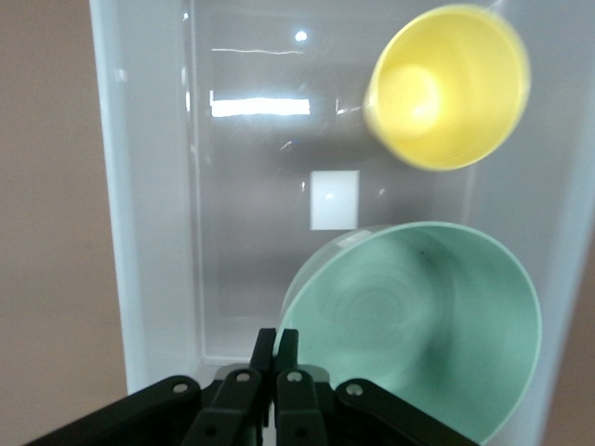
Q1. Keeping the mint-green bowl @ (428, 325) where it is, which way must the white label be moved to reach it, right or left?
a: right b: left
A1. a

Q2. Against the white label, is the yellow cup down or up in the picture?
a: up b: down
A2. a

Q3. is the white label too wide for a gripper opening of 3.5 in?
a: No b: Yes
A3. a

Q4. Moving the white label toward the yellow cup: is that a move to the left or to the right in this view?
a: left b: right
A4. b

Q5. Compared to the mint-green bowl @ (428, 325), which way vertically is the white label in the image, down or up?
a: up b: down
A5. a

